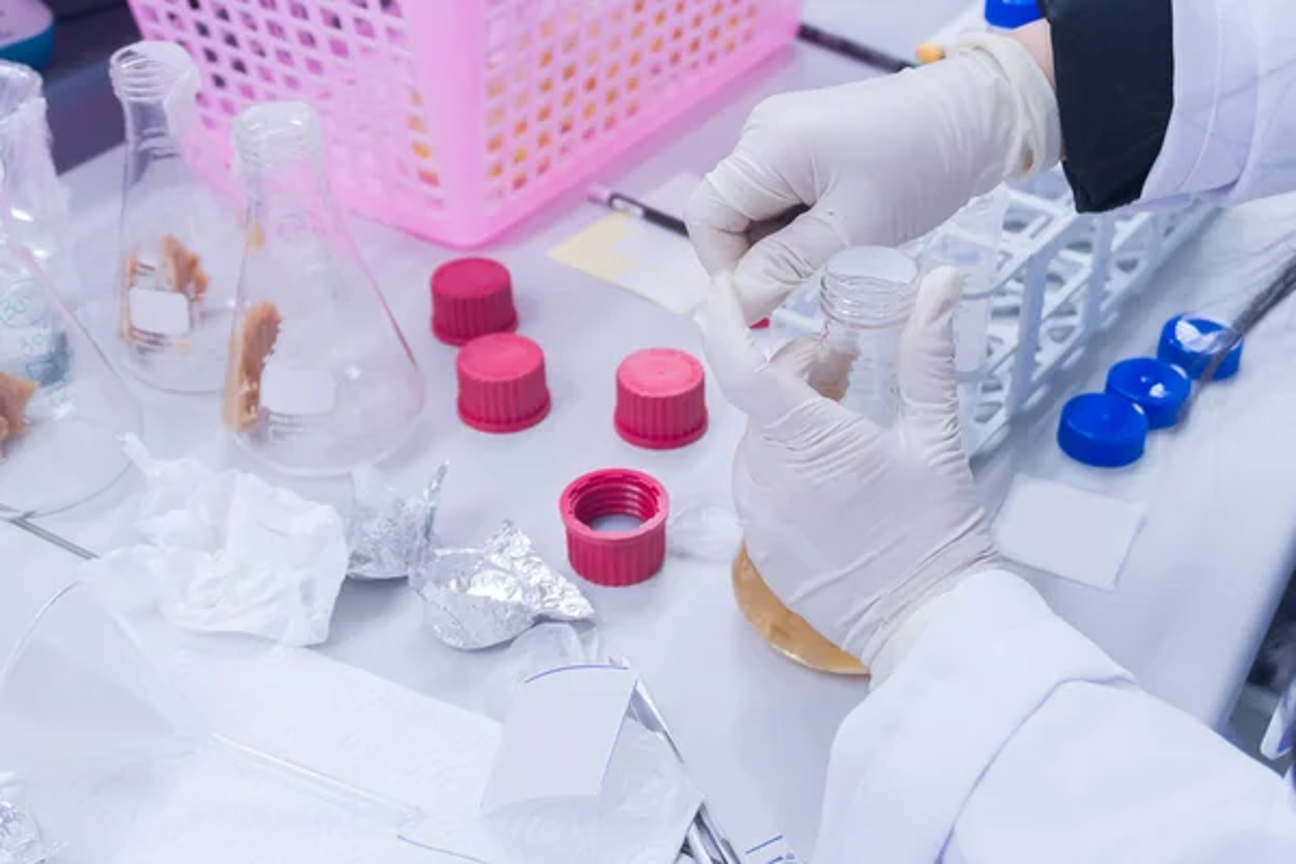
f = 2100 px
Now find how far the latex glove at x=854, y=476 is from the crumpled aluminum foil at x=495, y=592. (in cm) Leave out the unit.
15.8
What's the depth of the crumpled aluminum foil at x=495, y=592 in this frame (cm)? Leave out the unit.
85.0
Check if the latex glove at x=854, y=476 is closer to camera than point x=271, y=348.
Yes.
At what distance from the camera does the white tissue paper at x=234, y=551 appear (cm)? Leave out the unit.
86.1
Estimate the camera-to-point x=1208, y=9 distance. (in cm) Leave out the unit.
85.8
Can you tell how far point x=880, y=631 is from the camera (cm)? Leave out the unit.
80.0
